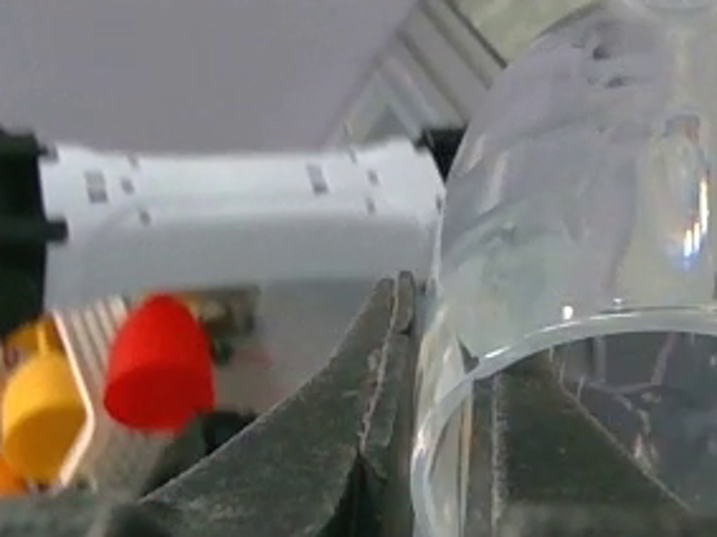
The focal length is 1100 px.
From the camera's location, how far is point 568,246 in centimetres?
12.8

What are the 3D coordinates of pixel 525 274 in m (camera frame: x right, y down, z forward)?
(0.020, 0.001, 0.129)

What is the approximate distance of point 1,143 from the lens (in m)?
0.502

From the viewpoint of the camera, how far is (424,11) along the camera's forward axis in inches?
33.84

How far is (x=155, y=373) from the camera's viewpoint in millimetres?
881

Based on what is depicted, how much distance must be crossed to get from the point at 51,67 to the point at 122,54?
48 mm

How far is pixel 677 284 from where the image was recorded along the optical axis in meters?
0.118

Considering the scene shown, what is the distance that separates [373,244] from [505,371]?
44.8 centimetres

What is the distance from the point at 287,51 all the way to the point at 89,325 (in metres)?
0.310

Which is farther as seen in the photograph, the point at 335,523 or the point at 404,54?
the point at 404,54

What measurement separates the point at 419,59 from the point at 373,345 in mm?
760

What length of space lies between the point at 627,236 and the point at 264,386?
797 millimetres

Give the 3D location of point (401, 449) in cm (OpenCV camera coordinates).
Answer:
(0.4, 1.4, 8.9)

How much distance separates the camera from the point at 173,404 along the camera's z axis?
0.900m

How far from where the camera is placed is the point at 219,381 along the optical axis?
95.4 cm

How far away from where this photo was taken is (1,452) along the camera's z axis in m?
0.965

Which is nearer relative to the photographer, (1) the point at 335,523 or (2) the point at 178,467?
(1) the point at 335,523

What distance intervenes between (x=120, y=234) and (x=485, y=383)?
41.7cm

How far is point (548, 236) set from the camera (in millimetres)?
131

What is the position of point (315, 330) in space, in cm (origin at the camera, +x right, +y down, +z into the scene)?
(-3.1, 4.7, 87.8)
